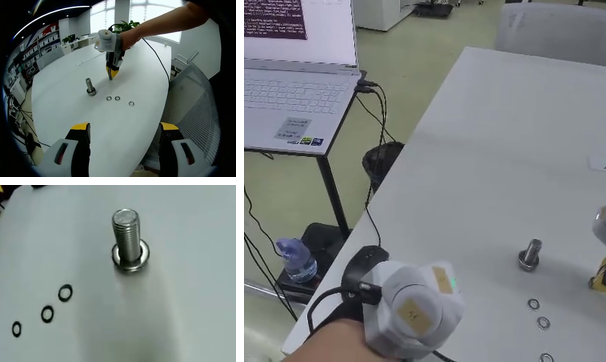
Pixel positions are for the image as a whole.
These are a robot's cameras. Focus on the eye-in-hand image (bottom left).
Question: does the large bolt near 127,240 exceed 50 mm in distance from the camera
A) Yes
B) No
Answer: A

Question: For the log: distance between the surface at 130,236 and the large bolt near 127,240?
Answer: 5 mm

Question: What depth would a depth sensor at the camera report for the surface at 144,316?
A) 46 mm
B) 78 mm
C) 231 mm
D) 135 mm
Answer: D

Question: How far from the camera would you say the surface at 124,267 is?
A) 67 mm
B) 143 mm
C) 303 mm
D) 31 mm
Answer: B

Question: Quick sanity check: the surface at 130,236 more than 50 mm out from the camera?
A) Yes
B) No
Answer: A

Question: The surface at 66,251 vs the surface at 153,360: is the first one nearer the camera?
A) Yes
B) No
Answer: B

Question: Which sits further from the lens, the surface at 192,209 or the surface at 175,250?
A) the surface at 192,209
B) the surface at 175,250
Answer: A

